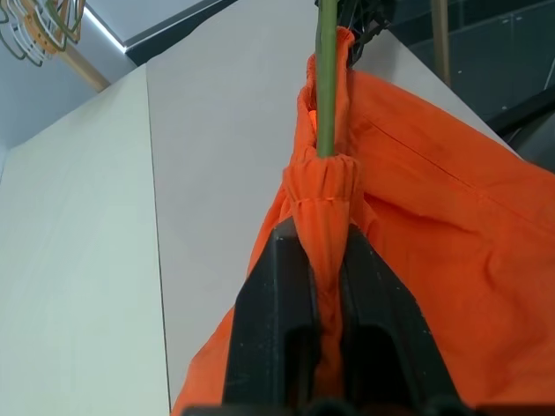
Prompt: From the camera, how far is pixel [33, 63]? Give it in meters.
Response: 0.590 meters.

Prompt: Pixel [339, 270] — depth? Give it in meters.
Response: 0.067 meters.

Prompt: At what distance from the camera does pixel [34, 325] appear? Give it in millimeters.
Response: 441 millimeters.

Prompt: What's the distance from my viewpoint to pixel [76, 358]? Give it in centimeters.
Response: 38.2 centimeters.

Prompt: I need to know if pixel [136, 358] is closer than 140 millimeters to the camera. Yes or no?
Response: No.

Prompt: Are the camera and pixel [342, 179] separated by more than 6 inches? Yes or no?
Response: No.

